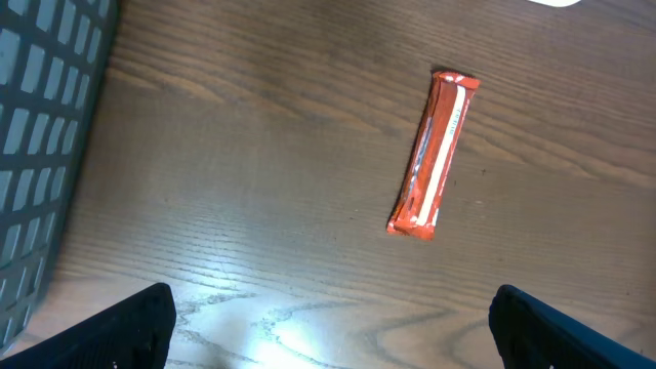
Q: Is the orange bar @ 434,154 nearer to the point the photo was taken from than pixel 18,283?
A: No
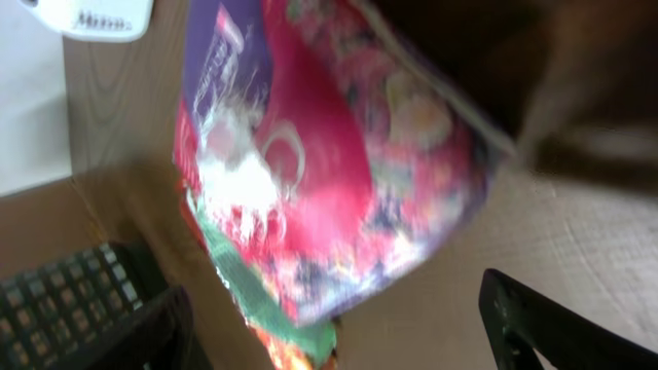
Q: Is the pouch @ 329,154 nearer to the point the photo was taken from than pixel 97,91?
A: Yes
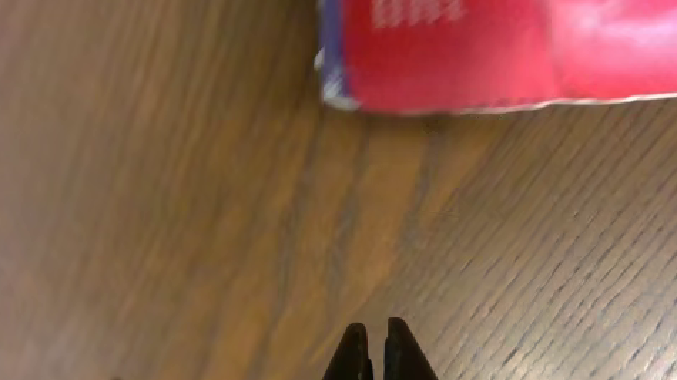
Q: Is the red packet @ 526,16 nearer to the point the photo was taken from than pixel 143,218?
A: Yes
